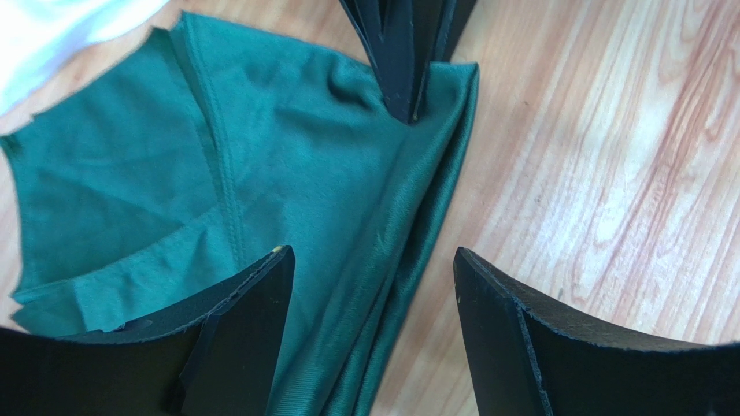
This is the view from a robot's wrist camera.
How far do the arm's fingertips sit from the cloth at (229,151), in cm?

12.8 centimeters.

